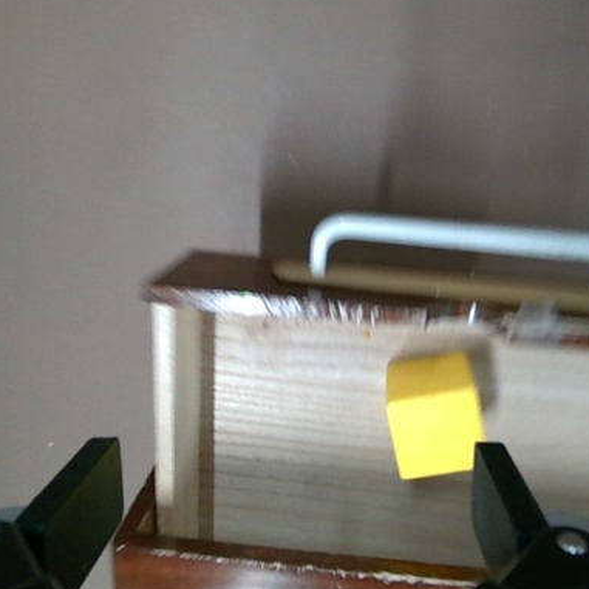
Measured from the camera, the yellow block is 34 cm away.
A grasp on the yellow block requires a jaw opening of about 5 cm.
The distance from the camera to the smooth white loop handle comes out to 32 cm.
